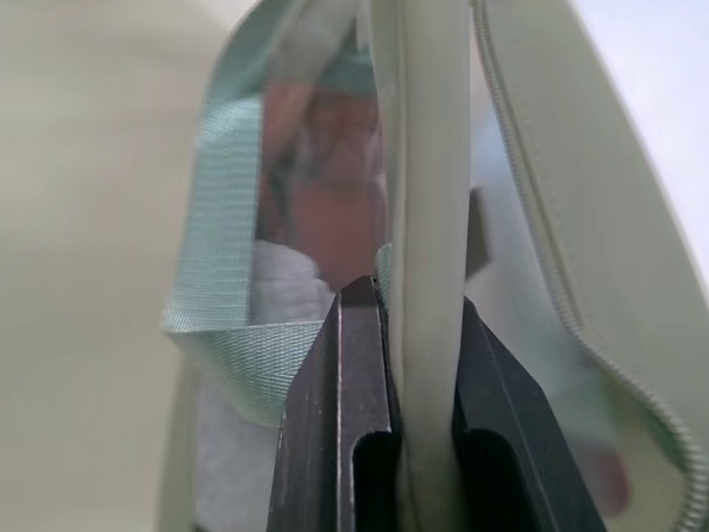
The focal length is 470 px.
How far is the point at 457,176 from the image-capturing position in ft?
0.213

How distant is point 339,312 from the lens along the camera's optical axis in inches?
2.84

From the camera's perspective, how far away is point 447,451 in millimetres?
60

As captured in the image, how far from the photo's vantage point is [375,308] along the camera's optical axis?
72mm

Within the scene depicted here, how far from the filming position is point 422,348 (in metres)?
0.062

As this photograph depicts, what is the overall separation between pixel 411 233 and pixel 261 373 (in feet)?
0.168

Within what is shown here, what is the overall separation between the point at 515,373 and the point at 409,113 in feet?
0.125

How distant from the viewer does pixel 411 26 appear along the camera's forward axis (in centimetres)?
6.7

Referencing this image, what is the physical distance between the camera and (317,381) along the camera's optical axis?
63 millimetres

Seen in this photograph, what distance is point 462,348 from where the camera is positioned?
6.5cm

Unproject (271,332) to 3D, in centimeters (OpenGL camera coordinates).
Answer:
(-1.7, -1.4, -9.9)

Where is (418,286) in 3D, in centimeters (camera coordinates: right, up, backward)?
(0.8, -0.3, -6.3)

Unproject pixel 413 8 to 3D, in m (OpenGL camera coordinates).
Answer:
(0.008, 0.036, -0.067)

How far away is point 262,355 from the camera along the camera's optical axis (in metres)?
0.098
